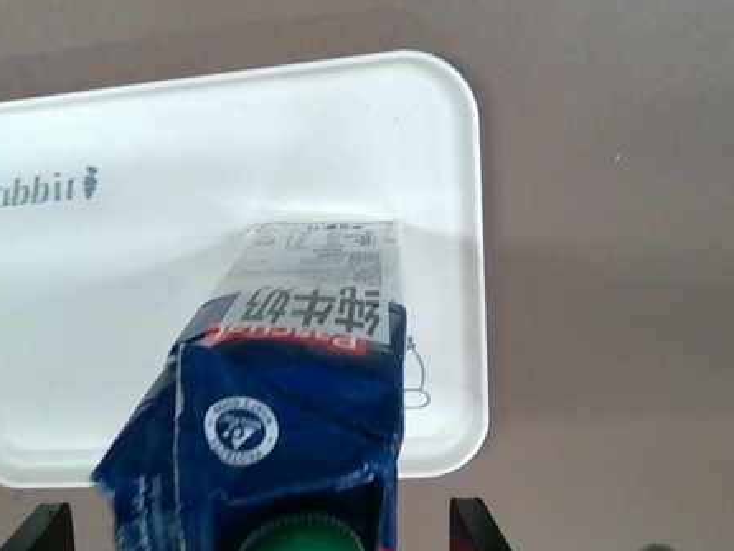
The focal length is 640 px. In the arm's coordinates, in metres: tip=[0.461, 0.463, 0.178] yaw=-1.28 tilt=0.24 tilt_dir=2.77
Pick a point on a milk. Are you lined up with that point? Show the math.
Milk: pixel (269, 447)
Spot straight below the gripper: (262, 510)
Gap right in the picture ≈ 0.005 m
Gap up in the picture ≈ 0.027 m
Picture right, in the arm's axes = (cos(yaw), sin(yaw)) = (cos(-1.28), sin(-1.28)) = (0.287, -0.958)
Picture up, in the arm's axes = (-sin(yaw), cos(yaw)) = (0.958, 0.287)
Move = gap right × picture right + gap up × picture up = 0.005 × (0.287, -0.958) + 0.027 × (0.958, 0.287) = (0.027, 0.003) m
Goal = tip + move = (0.461, 0.463) + (0.027, 0.003) = (0.488, 0.466) m
Distance to move = √(0.027² + 0.003²) = 0.027 m
Lined up (within 0.02 m)? 0.027 ≥ 0.02, so no
